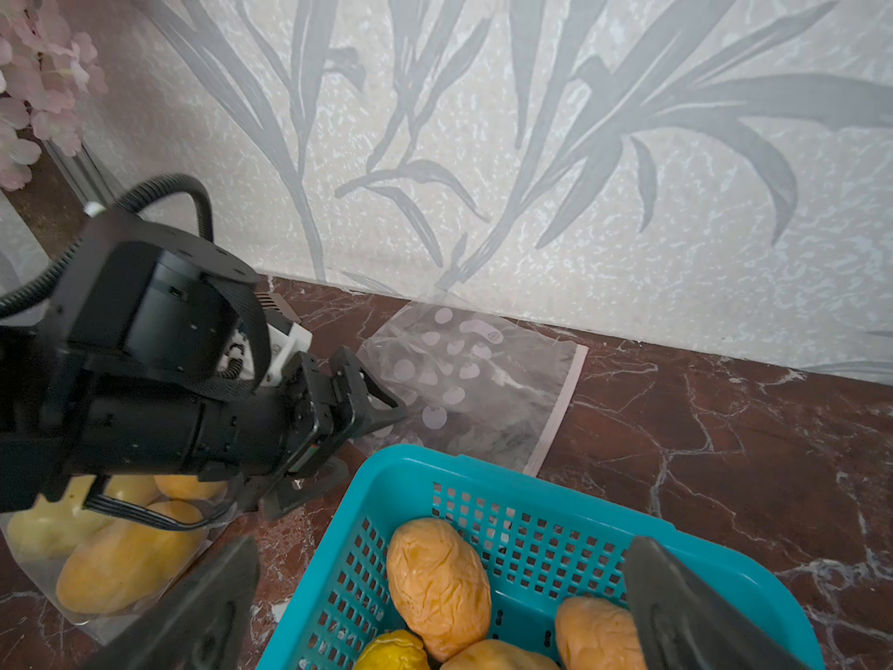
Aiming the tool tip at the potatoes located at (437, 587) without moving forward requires 0.2 centimetres left and 15.7 centimetres down.
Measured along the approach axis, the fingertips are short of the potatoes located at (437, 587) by 8.9 centimetres.
